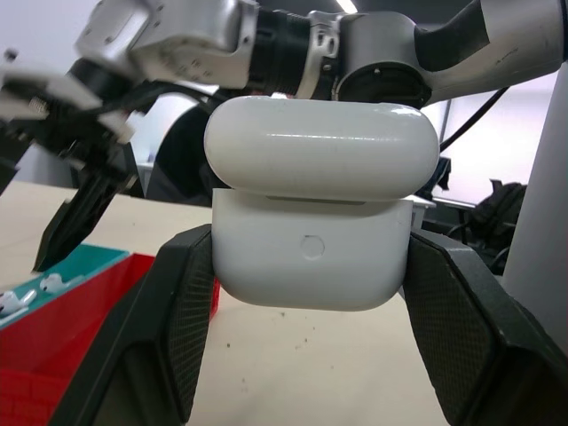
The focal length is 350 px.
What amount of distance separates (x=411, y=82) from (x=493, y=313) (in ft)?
0.761

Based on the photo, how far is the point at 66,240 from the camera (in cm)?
25.7

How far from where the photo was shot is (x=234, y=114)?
0.259 feet

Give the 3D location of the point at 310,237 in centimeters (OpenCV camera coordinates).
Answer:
(0.6, 0.6, 8.4)

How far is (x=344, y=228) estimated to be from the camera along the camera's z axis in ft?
0.273

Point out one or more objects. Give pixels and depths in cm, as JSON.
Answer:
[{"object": "white case", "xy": [314, 213], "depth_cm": 8.4}]

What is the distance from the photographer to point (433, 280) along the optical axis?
0.252ft

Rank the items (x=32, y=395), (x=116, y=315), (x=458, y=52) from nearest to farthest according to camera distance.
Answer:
(x=116, y=315) < (x=32, y=395) < (x=458, y=52)

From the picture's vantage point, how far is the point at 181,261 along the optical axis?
7.3cm

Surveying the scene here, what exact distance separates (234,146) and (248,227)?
20 mm

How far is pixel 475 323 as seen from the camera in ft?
0.202

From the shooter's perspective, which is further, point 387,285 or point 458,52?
point 458,52

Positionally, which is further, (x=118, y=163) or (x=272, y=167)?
(x=118, y=163)

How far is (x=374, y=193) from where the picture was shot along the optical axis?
0.253 feet

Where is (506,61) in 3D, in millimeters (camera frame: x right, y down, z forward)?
(154, -106, 239)

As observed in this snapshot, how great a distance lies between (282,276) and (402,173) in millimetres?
37

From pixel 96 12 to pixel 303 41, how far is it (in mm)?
151

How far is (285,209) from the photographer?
0.084m
